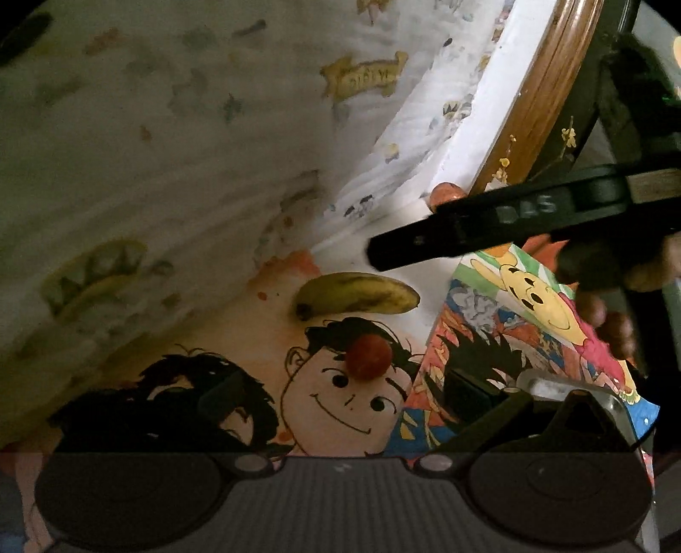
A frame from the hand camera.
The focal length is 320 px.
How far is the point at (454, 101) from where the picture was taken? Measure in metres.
0.246 metres

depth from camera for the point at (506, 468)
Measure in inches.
2.0 inches

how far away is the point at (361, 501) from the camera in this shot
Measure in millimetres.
48 millimetres

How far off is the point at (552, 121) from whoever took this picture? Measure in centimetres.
38.1 centimetres

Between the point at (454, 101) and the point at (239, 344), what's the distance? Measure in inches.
11.0 inches

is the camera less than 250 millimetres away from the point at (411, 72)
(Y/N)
Y

